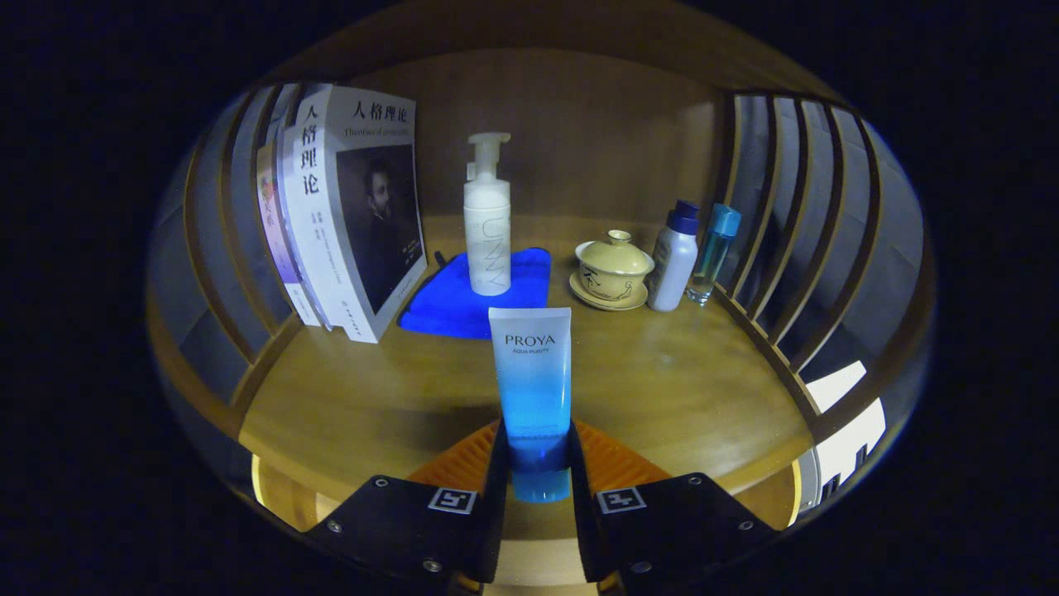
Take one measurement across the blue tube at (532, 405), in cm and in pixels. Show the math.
Real size ≈ 3.2 cm
Opposite edges: (500, 405), (571, 405)
Size in the image = 571 − 500 = 71 px
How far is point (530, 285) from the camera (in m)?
0.28
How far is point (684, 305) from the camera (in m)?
0.30
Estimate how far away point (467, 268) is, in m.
0.30
